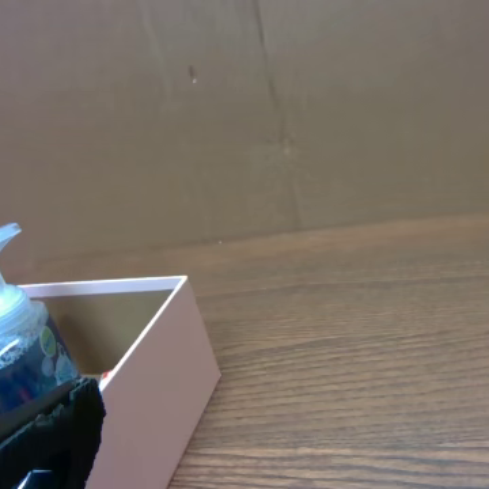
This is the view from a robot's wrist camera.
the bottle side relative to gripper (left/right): Left.
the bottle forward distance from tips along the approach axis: 16.7 cm.
